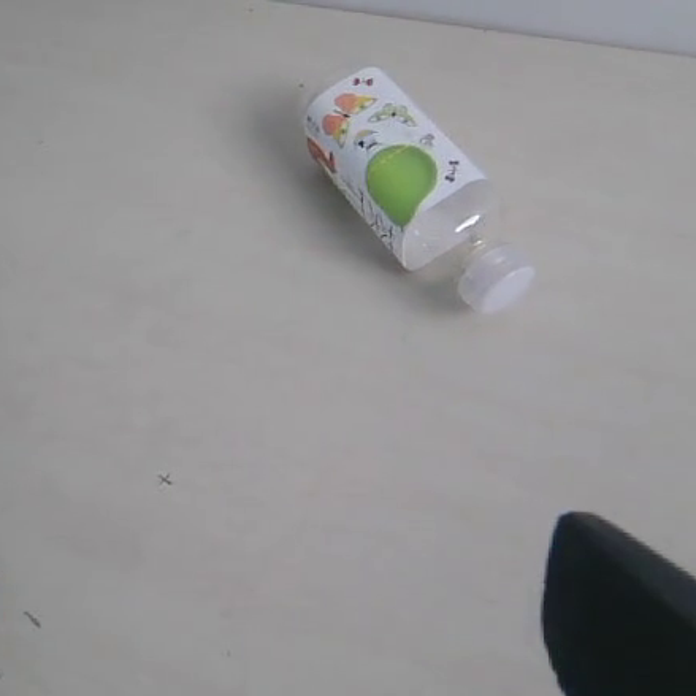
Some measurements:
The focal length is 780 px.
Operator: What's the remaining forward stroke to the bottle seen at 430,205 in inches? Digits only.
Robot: 13.8
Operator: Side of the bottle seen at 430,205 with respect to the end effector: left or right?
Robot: right
